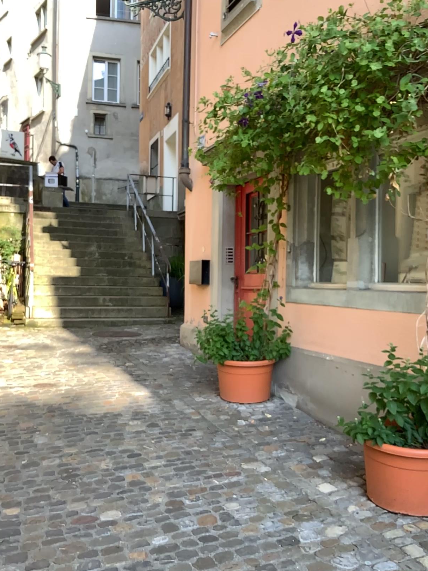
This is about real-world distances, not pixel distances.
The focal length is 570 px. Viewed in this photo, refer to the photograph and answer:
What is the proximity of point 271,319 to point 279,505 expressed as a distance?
1942 mm

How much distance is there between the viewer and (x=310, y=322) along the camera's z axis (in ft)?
14.7

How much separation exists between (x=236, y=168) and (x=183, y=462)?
2374 mm

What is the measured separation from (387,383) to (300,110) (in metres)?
1.65

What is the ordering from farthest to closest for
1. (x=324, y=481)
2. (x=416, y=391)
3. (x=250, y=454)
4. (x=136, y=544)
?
(x=250, y=454) > (x=324, y=481) > (x=416, y=391) > (x=136, y=544)

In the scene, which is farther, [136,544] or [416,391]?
[416,391]

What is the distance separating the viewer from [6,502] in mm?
2841

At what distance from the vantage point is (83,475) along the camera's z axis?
3.16 m

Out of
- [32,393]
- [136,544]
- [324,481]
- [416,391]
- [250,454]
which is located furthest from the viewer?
[32,393]

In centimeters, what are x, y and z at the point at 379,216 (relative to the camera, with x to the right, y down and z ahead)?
(117, -49, 404)

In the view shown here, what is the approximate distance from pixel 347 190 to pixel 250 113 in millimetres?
1182

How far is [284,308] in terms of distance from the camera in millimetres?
4875

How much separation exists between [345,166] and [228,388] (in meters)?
2.03

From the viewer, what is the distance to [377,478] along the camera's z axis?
288cm

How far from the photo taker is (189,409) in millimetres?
4410

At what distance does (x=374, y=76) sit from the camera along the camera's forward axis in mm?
3199

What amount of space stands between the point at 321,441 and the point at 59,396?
85.2 inches

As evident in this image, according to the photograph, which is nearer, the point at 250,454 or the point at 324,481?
the point at 324,481

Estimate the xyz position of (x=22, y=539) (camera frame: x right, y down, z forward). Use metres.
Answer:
(-0.85, 1.13, 2.50)

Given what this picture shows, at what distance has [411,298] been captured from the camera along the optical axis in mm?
3470

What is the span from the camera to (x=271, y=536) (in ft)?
8.47

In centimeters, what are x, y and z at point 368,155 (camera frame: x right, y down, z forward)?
(94, -79, 347)

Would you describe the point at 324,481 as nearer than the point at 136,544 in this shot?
No
